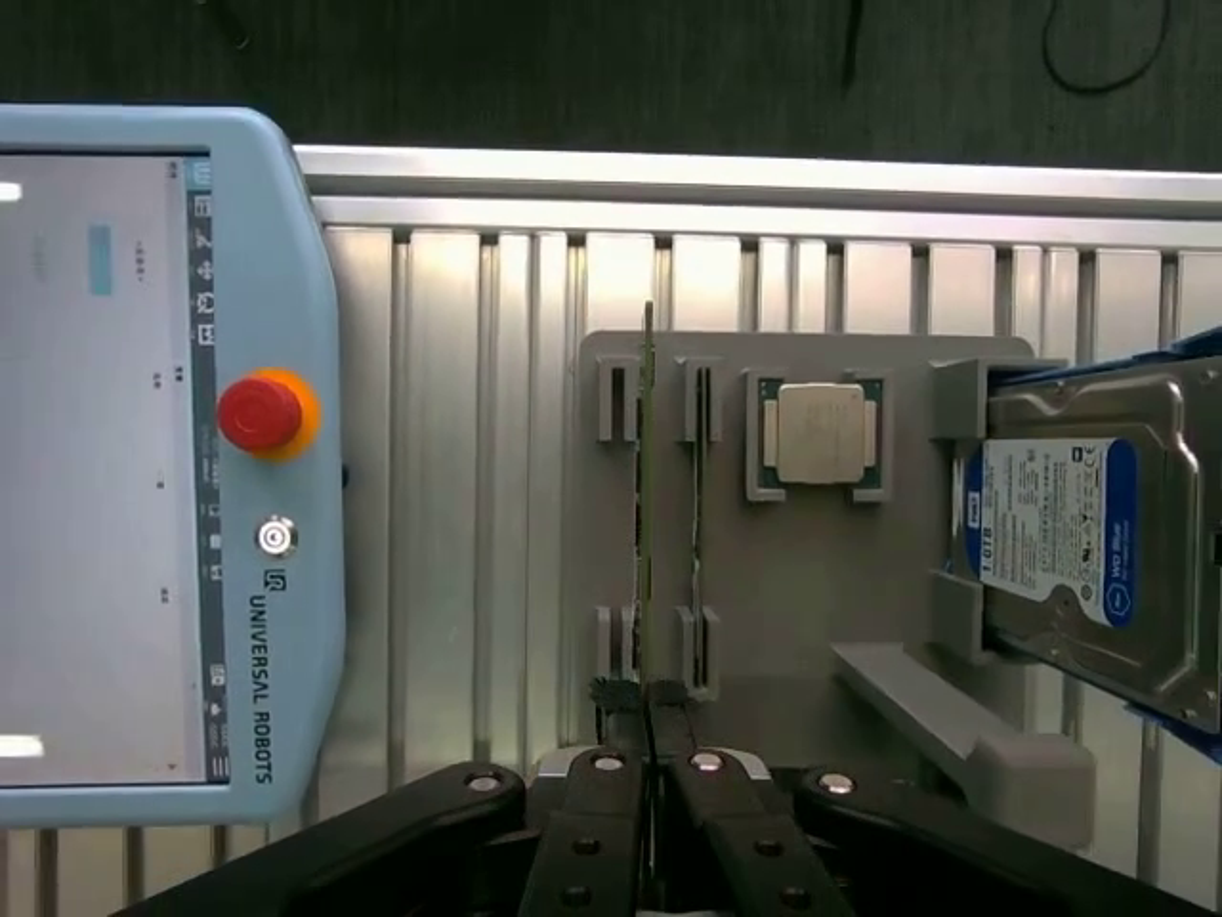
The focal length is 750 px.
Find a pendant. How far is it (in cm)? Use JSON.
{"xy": [153, 459], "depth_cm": 30.8}
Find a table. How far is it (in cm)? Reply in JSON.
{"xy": [459, 478], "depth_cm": 34.5}
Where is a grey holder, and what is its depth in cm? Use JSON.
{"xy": [783, 612], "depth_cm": 34.1}
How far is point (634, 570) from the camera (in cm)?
33.8
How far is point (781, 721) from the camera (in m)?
0.342
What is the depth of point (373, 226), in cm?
34.1
